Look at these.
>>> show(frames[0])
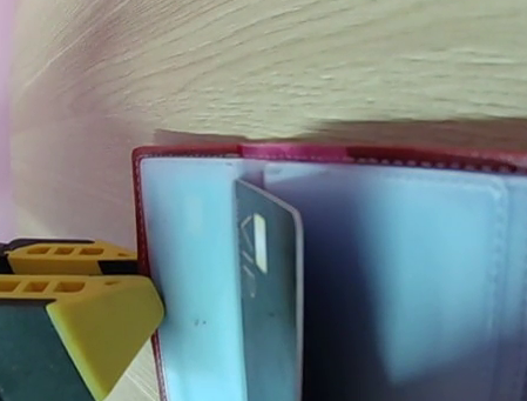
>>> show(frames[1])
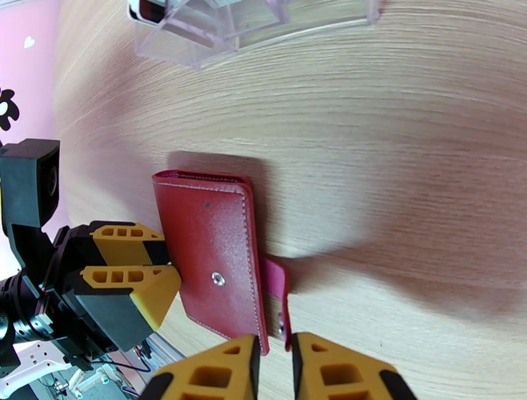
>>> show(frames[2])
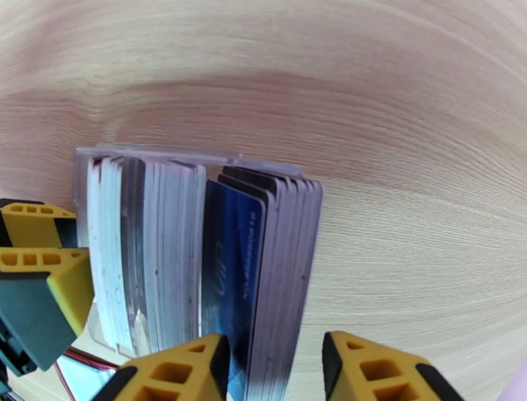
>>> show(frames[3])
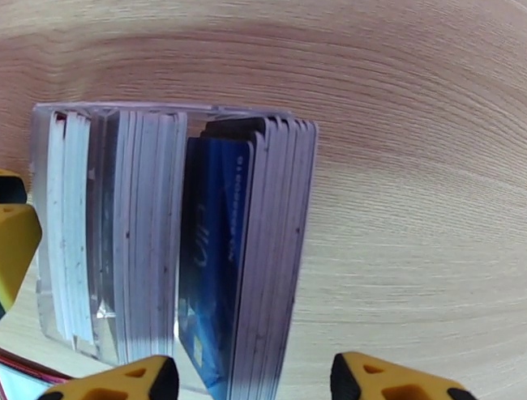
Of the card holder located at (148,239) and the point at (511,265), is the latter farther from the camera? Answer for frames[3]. Yes.
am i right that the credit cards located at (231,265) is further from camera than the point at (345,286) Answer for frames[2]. No.
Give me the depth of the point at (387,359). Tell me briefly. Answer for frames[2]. Depth: 0.066 m.
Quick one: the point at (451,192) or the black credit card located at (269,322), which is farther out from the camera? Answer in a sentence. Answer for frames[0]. The more distant is the black credit card located at (269,322).
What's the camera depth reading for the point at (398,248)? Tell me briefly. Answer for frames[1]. Roughly 0.095 m from the viewpoint.
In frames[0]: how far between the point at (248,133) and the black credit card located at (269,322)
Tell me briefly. About 0.052 m.
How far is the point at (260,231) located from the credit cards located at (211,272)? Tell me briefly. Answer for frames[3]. Around 0.024 m.
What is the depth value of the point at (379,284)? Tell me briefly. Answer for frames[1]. Around 0.104 m.
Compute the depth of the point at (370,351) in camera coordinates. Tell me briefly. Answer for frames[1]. Close to 0.116 m.
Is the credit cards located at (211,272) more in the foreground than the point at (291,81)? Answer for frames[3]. Yes.
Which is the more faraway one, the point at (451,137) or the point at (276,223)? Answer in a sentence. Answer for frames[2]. That's the point at (451,137).
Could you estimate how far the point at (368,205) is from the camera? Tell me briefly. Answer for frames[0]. Looks like 0.080 m.
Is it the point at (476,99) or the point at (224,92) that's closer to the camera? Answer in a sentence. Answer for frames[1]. The point at (476,99) is closer to the camera.
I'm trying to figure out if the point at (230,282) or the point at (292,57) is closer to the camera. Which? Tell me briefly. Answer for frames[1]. The point at (292,57), by the look of it.
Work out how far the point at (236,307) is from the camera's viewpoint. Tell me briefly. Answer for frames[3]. Around 0.086 m.
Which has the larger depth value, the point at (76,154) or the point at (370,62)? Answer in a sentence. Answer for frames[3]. The point at (370,62) sits farther back.
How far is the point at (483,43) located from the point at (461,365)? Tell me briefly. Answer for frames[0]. 0.051 m
